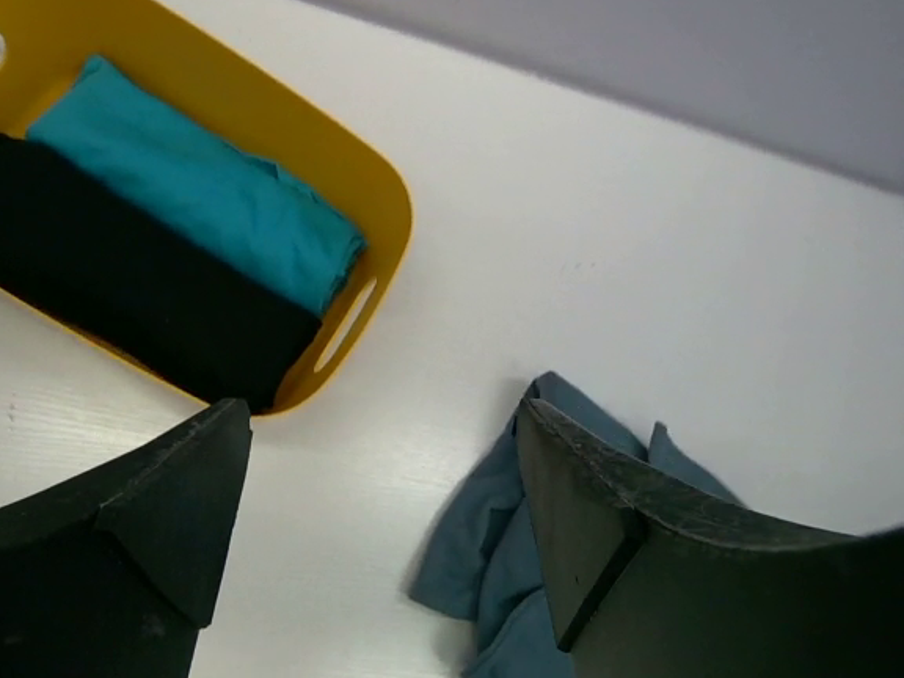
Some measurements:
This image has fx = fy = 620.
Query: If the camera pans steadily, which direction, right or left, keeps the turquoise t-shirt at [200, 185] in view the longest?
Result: Left
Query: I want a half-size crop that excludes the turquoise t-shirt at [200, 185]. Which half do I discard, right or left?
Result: Left
